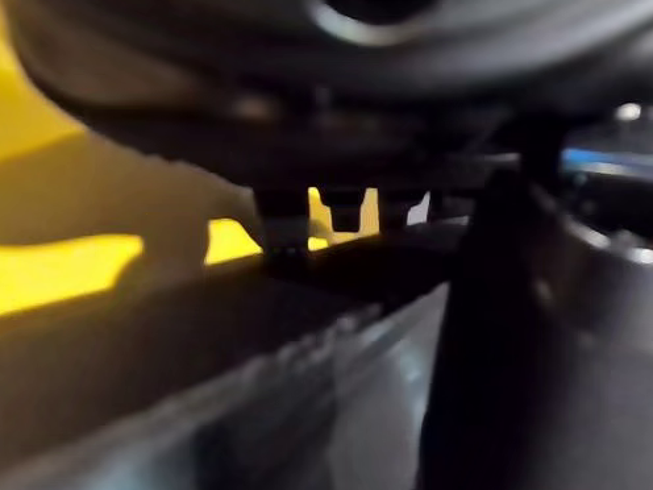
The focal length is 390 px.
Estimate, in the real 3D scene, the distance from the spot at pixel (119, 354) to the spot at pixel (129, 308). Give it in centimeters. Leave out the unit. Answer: 1.3
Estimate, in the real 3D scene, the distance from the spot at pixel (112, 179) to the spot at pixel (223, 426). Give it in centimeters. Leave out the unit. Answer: 6.7
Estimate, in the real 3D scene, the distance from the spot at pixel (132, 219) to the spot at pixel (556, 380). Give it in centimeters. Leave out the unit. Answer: 10.2
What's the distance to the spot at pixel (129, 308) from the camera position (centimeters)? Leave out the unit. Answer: 8.9
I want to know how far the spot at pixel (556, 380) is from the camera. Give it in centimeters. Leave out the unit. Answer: 4.6
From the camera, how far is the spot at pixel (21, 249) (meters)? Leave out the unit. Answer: 0.092
